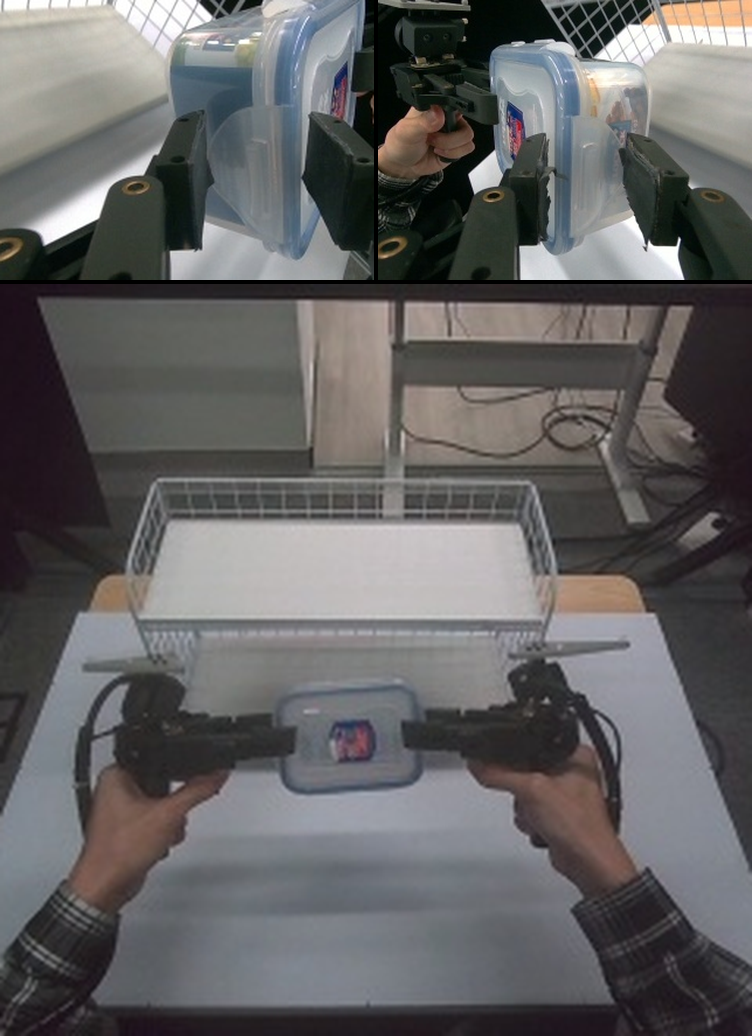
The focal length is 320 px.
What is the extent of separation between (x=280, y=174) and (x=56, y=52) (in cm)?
30.0

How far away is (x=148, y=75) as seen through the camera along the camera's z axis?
38.5cm

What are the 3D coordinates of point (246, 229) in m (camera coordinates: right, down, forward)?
(0.028, 0.041, 0.142)

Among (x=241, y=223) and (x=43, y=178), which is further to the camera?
(x=43, y=178)

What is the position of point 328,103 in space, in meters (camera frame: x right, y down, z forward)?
(0.067, -0.017, 0.142)

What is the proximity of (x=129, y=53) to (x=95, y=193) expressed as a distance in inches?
7.46

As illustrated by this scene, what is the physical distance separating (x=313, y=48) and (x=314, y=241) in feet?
0.999

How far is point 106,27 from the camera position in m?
0.408

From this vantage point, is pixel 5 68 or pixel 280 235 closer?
pixel 280 235

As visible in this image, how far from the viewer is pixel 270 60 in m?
0.101

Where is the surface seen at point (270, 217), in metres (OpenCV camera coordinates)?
(0.034, 0.031, 0.124)

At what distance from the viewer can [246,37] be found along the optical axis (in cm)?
11.3

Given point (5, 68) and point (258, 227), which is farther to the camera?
point (5, 68)

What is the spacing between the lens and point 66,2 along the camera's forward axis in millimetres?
406

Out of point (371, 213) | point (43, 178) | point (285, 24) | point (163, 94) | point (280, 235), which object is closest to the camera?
point (371, 213)

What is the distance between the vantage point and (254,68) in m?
0.105

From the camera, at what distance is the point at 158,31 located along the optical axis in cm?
46.1

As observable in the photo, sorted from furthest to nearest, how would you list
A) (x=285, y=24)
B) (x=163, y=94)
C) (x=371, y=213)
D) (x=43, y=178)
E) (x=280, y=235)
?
(x=163, y=94) > (x=43, y=178) > (x=280, y=235) > (x=285, y=24) > (x=371, y=213)

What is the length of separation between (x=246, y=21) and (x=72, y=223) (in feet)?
0.652

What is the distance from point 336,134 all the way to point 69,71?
0.300 meters

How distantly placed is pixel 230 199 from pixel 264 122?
0.152 feet

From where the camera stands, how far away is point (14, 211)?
240mm

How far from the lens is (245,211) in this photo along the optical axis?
0.135 metres
